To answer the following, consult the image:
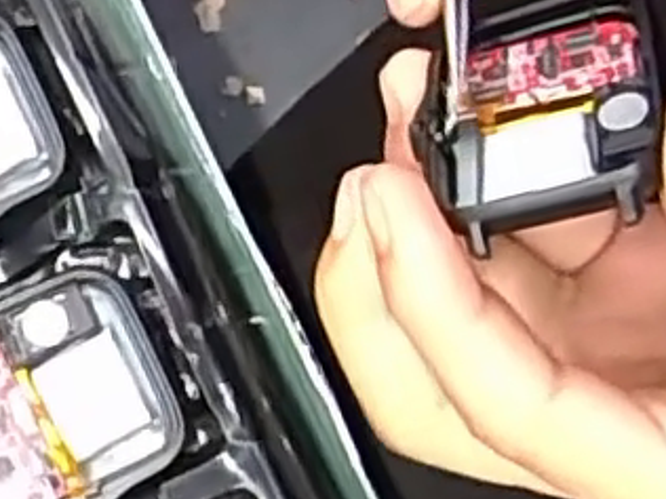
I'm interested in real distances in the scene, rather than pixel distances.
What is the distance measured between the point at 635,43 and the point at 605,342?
6.2 centimetres

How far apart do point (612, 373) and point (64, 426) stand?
0.327ft

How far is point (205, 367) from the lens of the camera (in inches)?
8.21

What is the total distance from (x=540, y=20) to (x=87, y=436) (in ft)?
0.337

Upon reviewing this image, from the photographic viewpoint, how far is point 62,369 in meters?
0.208

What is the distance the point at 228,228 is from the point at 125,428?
0.075 metres

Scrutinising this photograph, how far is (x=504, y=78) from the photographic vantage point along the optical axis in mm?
209

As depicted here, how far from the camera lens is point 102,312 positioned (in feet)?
0.689

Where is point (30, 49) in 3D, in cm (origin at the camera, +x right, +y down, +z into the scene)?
(-5.5, -3.6, 22.3)

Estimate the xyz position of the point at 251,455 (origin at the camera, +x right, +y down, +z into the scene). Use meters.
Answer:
(-0.013, 0.034, 0.205)

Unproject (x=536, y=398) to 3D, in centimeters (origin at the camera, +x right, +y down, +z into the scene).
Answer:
(3.1, 2.3, 19.7)

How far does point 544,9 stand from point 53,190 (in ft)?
0.290

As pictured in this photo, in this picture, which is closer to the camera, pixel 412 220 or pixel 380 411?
pixel 412 220

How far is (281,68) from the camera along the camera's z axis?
1032 mm

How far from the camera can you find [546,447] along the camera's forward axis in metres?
0.197

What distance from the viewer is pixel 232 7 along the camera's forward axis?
104.5 cm

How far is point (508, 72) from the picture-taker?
8.21 inches

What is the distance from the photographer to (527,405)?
0.197 meters

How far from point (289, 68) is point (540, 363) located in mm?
855

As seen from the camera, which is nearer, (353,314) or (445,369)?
(445,369)
